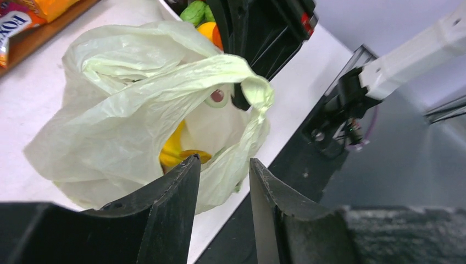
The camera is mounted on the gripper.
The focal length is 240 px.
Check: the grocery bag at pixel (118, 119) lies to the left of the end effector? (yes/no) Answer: Yes.
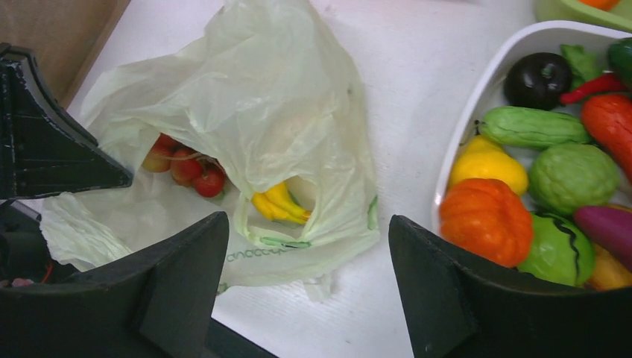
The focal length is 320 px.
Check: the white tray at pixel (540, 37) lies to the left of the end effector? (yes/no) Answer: No.
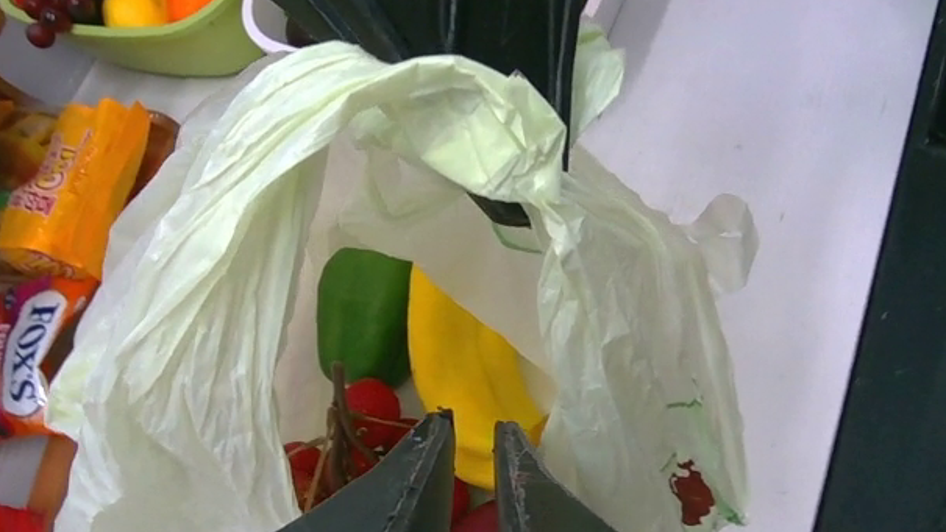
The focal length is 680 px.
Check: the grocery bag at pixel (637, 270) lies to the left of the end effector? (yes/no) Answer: No.
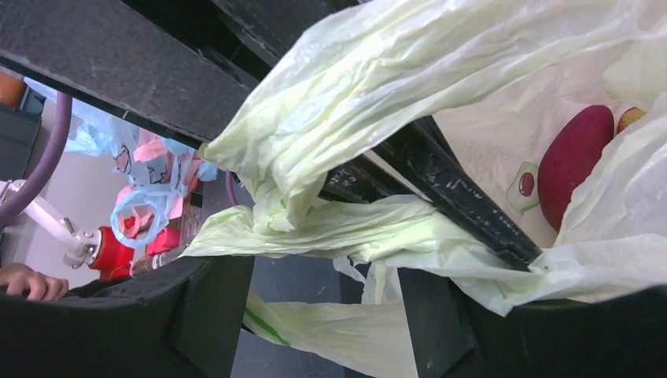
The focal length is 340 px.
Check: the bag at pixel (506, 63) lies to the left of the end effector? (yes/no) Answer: No.
